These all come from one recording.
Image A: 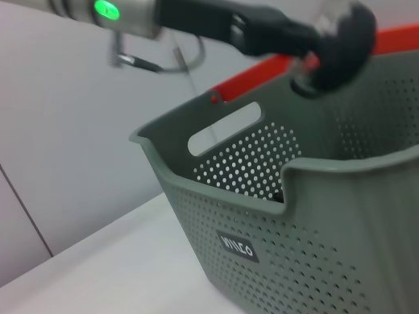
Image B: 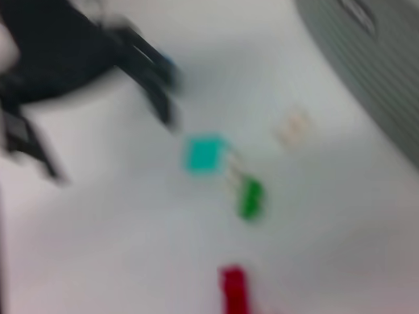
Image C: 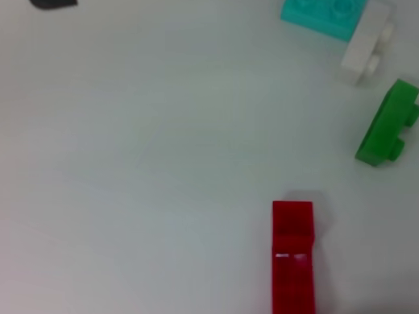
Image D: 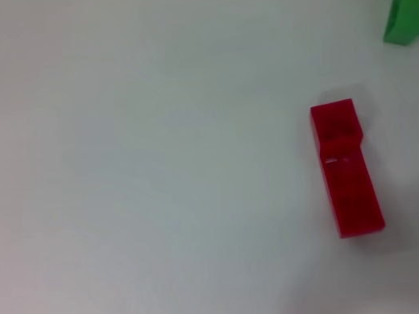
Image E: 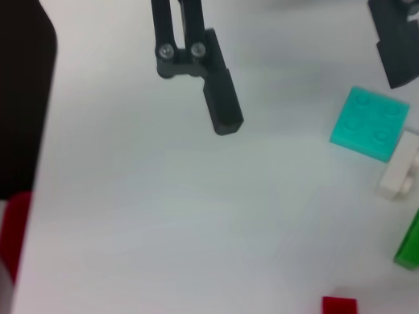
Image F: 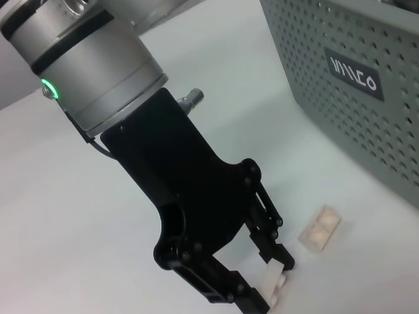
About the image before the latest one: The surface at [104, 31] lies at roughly 31 cm from the camera.
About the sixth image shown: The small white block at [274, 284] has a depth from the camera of 32 cm.
